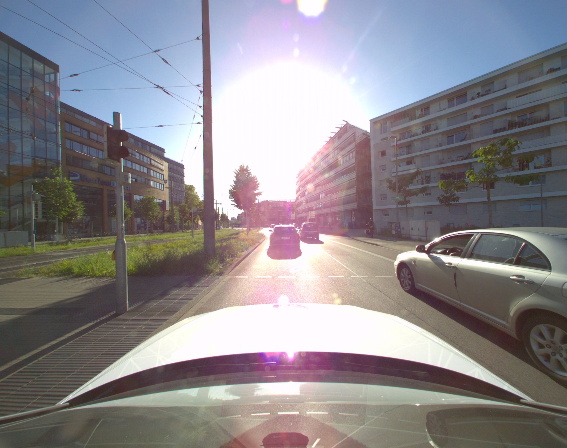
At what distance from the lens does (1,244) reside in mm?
14526

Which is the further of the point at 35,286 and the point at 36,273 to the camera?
the point at 36,273

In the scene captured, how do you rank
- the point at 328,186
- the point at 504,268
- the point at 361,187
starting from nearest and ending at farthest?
1. the point at 504,268
2. the point at 361,187
3. the point at 328,186

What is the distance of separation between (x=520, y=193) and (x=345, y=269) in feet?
116

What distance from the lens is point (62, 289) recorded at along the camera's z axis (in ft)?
17.1

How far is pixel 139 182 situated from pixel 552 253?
7073 centimetres

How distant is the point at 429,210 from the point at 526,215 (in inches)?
429

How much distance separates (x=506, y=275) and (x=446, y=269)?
98cm

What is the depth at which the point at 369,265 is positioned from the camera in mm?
7849

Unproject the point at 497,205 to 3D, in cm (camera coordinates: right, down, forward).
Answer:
(2928, -244, 2951)

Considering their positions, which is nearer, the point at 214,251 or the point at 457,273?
the point at 457,273

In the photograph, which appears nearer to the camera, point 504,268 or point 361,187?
point 504,268

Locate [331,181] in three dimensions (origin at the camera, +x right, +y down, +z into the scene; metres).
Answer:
(12.14, -11.29, 58.72)

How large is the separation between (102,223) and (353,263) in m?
57.8

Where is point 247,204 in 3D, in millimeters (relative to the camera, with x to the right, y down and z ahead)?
(-3354, -1539, 17906)

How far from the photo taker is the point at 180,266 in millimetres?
6950

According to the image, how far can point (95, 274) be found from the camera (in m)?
6.54

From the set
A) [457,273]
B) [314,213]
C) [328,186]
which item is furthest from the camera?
[314,213]

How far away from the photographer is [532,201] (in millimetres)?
27290

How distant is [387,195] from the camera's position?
39892 mm

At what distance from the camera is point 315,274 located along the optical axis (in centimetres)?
647

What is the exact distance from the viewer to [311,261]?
8826mm

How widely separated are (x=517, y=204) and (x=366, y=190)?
22273 mm
